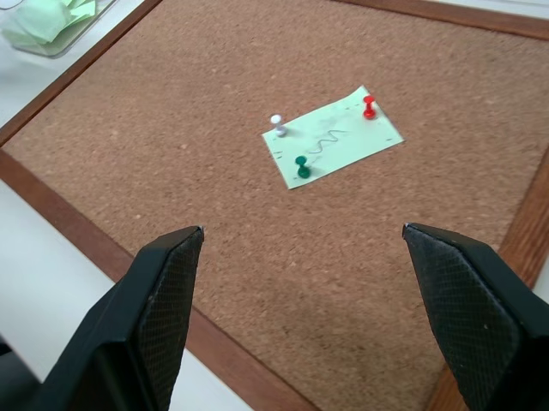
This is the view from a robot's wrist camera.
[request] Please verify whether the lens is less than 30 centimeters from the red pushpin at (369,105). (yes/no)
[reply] yes
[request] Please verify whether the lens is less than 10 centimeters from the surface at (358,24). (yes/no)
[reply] no
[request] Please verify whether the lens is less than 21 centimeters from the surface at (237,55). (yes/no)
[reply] no
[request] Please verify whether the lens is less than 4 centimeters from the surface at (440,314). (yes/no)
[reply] no
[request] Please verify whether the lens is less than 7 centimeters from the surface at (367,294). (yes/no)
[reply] no
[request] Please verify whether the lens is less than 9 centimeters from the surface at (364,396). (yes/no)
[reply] no
